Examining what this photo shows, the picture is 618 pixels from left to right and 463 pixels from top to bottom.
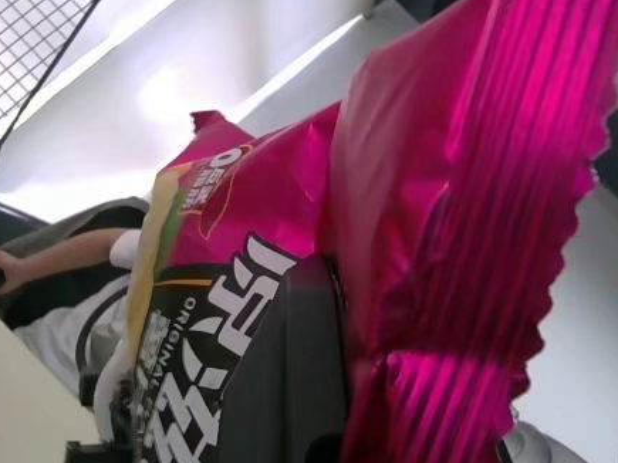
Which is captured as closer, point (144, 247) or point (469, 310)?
point (469, 310)

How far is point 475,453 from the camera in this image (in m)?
0.064

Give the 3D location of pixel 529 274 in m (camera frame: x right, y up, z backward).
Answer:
(0.024, -0.005, -0.063)

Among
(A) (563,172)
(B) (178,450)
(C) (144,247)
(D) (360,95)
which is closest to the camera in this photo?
(A) (563,172)

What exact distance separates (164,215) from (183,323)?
45 mm

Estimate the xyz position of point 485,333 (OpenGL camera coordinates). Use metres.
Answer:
(0.020, -0.011, -0.064)

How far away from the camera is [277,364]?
74 millimetres

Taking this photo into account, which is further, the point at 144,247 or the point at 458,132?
the point at 144,247

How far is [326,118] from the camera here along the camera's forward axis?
0.405 ft

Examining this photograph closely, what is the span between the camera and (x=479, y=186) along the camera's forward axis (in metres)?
0.064

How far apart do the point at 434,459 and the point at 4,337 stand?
70.5 centimetres

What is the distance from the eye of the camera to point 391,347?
65mm

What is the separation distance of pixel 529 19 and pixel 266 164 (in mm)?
77

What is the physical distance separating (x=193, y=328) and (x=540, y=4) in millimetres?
95

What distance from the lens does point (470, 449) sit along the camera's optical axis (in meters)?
0.064

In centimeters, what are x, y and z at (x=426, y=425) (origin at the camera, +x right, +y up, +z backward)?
(1.3, -2.2, -6.5)

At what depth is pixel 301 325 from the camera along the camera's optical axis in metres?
0.077

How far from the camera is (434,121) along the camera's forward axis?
0.067 m

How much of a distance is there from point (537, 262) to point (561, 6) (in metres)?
0.028

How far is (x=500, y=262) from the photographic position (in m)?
0.063

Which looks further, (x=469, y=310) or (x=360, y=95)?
(x=360, y=95)

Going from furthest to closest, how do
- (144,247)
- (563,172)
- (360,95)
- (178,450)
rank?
(144,247), (178,450), (360,95), (563,172)
